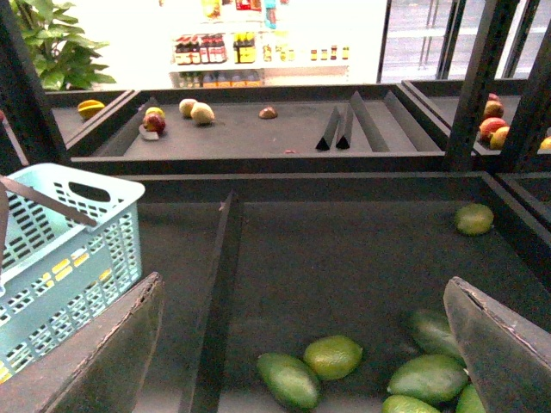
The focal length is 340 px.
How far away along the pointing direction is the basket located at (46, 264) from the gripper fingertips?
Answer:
23.4 centimetres.
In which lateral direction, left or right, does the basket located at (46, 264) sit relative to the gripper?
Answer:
Left.
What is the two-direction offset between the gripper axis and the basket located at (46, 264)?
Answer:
27.5 centimetres left; 18.3 centimetres down.
